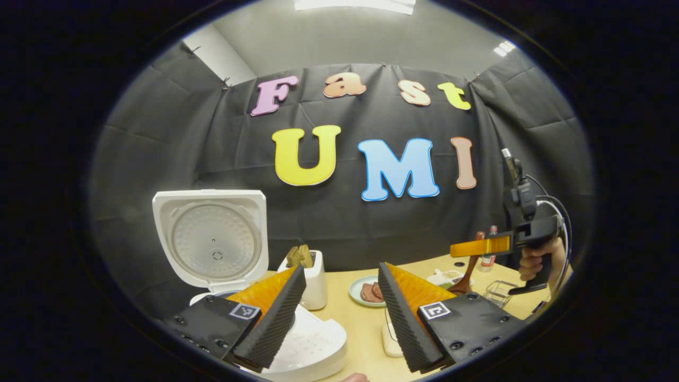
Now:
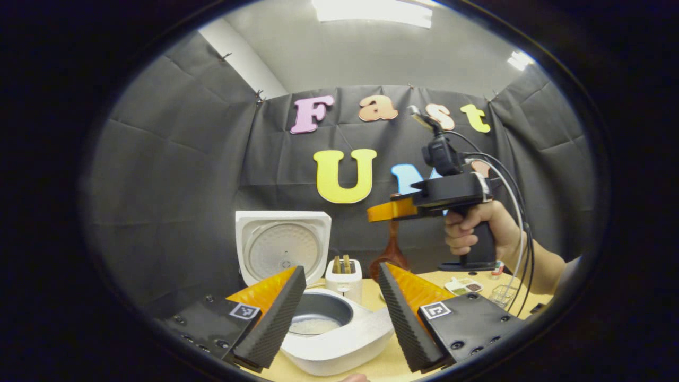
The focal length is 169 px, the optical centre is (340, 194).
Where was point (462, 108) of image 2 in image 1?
[440, 86]
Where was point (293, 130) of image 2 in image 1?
[253, 113]
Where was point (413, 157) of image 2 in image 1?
[383, 132]
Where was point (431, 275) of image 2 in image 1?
[413, 267]
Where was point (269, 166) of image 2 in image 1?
[228, 151]
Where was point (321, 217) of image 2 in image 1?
[251, 195]
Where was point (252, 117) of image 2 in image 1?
[215, 104]
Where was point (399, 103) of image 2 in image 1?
[369, 79]
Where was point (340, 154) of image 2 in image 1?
[301, 132]
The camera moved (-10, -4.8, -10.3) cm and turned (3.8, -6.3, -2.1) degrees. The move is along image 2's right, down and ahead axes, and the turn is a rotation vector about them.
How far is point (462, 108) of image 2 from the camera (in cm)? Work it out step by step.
Match in image 1: (440, 86)
Lens distortion: too large to triangulate
Depth ≈ 80.8 cm
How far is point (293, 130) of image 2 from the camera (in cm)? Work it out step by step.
Match in image 1: (253, 113)
Lens distortion: too large to triangulate
Depth ≈ 101.1 cm
